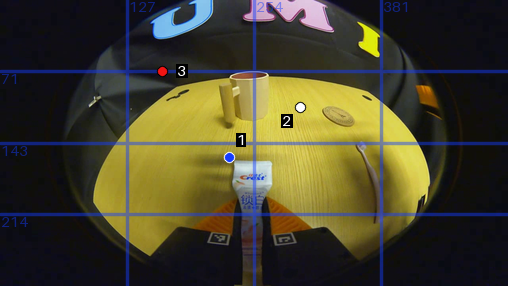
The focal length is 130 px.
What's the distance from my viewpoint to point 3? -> I'd estimate 39.6 cm.
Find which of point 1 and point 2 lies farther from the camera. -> Looks like point 2.
